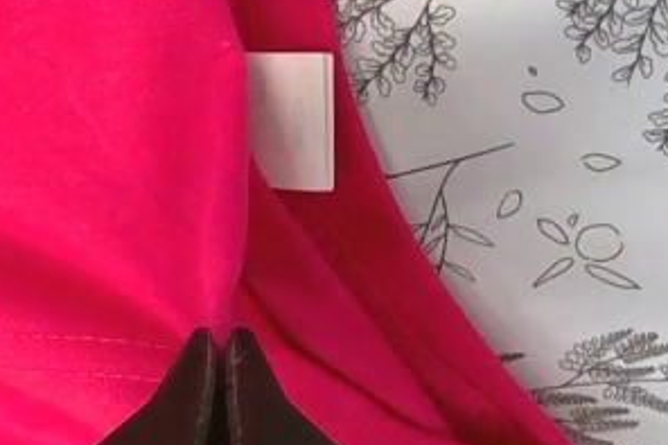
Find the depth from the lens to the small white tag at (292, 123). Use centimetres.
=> I'd say 16.8 cm.
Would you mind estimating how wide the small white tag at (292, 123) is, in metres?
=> I'd estimate 0.016 m.
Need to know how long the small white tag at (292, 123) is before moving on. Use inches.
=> Around 1.0 in, longest side.
